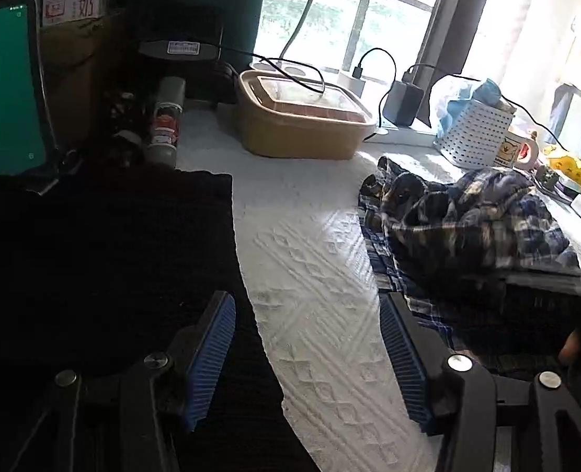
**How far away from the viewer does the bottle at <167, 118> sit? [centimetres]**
26.1

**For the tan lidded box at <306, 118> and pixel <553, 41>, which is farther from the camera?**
pixel <553, 41>

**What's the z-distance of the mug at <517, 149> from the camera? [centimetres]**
46.1

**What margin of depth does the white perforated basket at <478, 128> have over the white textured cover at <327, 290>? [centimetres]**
19.1

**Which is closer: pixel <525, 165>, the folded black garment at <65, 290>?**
folded black garment at <65, 290>

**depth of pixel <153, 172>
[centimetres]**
23.0

